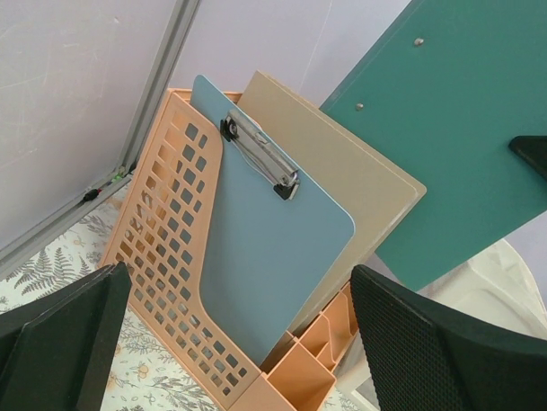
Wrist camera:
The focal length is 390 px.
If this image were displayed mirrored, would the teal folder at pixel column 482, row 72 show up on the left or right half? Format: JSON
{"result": "left"}
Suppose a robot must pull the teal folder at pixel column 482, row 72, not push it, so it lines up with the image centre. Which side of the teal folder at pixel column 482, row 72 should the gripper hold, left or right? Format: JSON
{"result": "left"}
